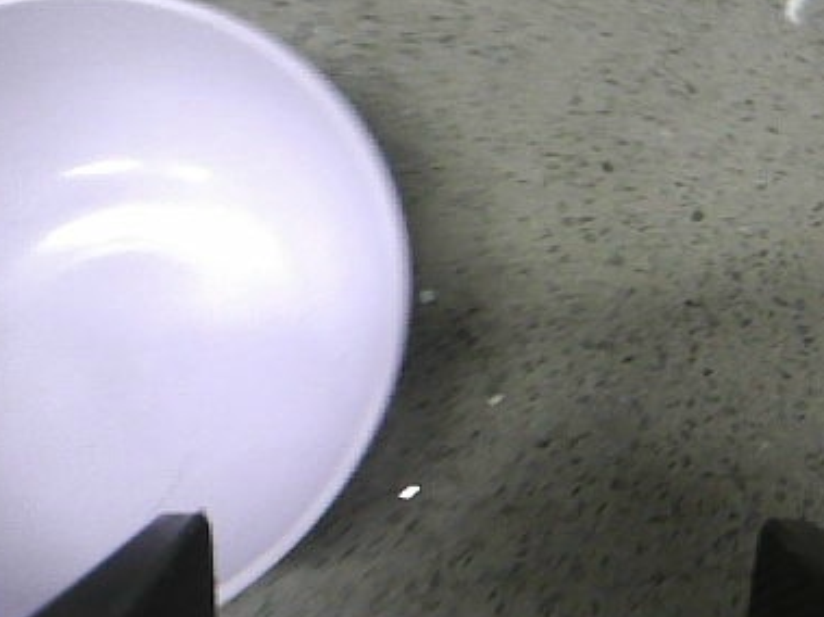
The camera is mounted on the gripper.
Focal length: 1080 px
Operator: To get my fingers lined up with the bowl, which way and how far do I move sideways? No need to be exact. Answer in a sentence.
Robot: That's 9 cm to the left.
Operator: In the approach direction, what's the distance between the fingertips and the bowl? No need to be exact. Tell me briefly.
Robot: Approx. 15 cm.
